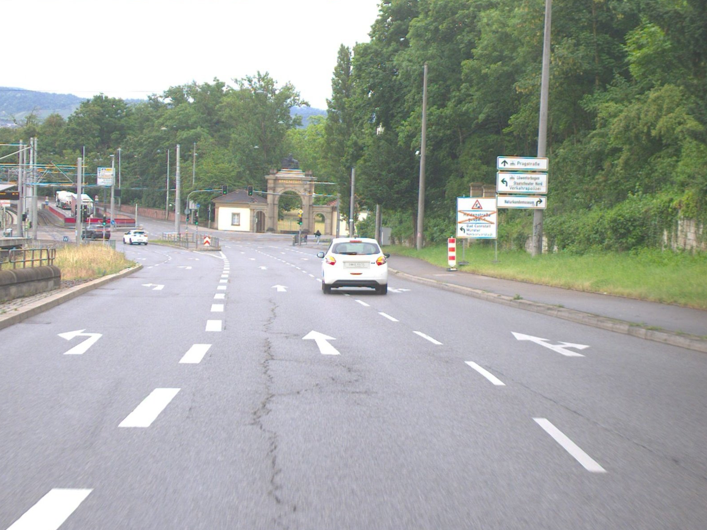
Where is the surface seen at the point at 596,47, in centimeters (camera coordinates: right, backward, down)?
(1038, -6558, -924)

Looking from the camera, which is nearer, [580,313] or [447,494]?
[447,494]

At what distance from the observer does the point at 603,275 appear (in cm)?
3963

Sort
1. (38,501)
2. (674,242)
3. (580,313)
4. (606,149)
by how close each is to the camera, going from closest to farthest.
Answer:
(38,501), (580,313), (674,242), (606,149)

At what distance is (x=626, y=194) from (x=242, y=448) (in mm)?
51228

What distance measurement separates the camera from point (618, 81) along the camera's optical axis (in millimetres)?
70446

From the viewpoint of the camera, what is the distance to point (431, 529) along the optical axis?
791cm

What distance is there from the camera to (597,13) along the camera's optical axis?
6635 centimetres

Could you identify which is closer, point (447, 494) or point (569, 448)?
point (447, 494)

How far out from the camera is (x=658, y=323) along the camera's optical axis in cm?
2320

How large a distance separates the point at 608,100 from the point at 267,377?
5039cm

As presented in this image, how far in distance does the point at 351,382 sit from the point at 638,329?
991cm

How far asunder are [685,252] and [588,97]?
105ft

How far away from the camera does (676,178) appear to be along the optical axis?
5347cm

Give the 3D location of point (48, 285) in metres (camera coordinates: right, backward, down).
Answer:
(-6.60, -32.96, 0.45)

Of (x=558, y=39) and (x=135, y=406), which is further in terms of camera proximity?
(x=558, y=39)

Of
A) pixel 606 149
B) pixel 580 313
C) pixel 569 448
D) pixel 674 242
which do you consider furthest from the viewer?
pixel 606 149

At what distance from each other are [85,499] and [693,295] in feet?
75.9

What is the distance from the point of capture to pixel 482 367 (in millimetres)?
17227

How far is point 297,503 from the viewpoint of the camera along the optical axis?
28.6ft

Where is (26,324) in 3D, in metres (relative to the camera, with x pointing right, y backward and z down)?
(-5.01, -23.33, 0.91)

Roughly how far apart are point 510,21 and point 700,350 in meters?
59.5

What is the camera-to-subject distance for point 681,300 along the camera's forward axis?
30.4 metres
